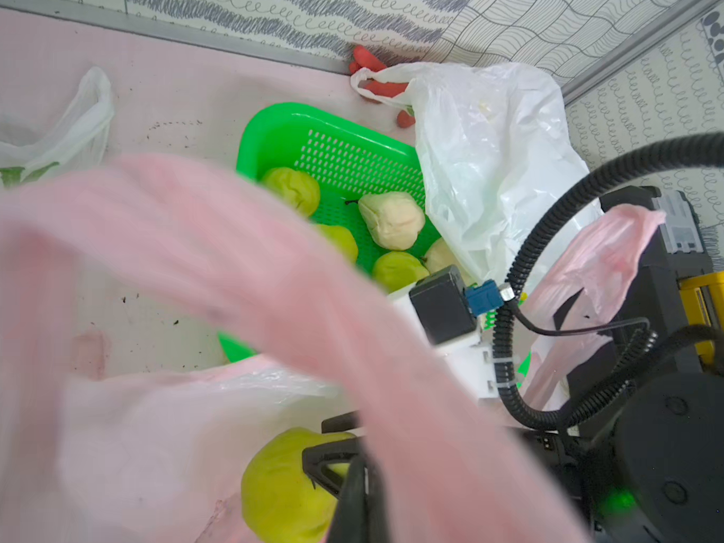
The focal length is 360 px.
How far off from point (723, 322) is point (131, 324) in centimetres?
72.8

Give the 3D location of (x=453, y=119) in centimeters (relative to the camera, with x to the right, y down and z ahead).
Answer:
(11.1, -17.2, 43.2)

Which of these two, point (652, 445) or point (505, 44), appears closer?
point (652, 445)

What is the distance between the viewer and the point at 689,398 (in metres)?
0.122

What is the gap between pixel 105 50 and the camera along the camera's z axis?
1.271ft

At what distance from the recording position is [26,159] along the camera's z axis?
0.304m

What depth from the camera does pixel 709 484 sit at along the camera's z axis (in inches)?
4.22

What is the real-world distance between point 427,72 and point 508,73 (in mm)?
118

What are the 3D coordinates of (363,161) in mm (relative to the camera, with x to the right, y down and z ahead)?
(2, -122, 425)

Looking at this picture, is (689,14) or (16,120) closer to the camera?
(16,120)

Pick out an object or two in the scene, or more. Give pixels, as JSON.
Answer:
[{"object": "smooth green pear", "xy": [287, 488]}]

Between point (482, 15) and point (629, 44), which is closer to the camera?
point (482, 15)

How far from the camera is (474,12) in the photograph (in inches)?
20.46

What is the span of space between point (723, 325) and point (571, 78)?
0.517 meters

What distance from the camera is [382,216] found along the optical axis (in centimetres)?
43.2

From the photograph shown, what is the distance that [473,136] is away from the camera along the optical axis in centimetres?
44.1

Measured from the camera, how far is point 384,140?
40.9 cm

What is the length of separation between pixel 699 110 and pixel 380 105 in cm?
55.2
